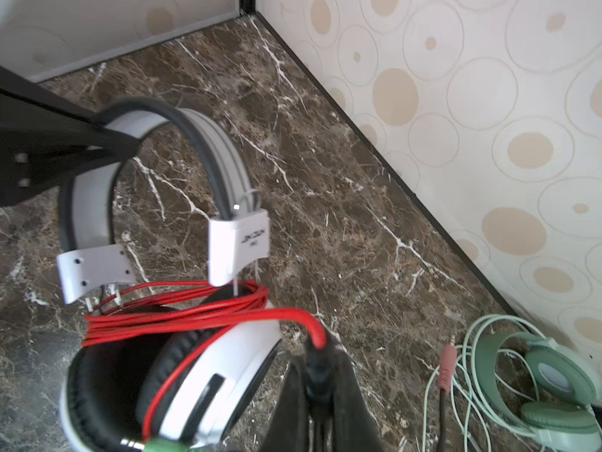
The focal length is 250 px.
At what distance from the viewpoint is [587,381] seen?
388mm

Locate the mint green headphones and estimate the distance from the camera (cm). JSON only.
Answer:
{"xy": [558, 376], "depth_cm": 42.1}

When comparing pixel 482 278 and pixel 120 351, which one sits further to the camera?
pixel 482 278

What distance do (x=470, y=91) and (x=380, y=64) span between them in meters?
0.17

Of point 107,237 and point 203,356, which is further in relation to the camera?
point 107,237

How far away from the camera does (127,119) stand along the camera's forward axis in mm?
174

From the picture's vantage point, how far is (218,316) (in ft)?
0.54

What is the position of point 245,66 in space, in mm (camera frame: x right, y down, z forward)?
(-119, -326, 563)

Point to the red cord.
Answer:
[178,316]

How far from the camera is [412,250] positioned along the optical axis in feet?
1.67

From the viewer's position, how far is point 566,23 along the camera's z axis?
0.27 meters

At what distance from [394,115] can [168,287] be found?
1.682ft

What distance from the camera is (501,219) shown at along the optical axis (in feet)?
1.50

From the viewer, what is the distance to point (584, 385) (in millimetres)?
389

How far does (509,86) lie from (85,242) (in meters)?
0.53

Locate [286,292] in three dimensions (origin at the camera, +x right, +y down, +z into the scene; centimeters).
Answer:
(-2.3, 10.6, 43.6)

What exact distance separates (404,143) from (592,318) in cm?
45.8

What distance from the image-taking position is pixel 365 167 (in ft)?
1.79
